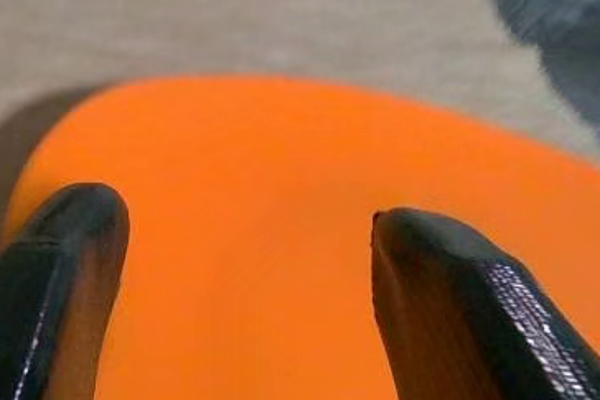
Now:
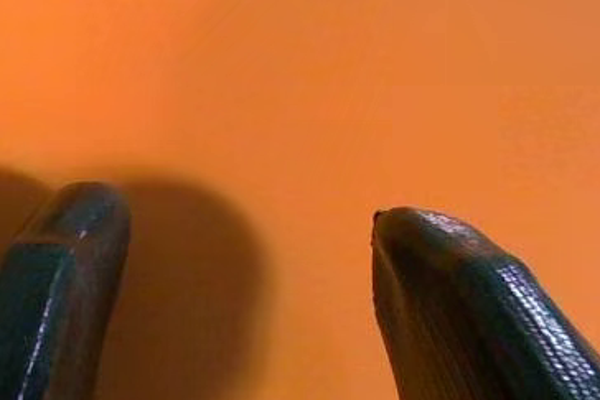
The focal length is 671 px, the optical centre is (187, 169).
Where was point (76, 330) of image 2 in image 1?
on the gripper
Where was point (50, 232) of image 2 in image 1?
on the gripper
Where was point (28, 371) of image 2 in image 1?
on the gripper
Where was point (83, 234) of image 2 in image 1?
on the gripper
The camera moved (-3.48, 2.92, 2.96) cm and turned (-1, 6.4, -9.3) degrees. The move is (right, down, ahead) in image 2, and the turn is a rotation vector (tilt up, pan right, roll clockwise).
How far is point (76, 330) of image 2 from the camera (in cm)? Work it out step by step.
In image 1: it moves with the camera, so can't triangulate
Estimated depth ~ 7.3 cm
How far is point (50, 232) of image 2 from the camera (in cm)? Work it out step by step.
In image 1: it moves with the camera, so can't triangulate
Estimated depth ~ 7.8 cm
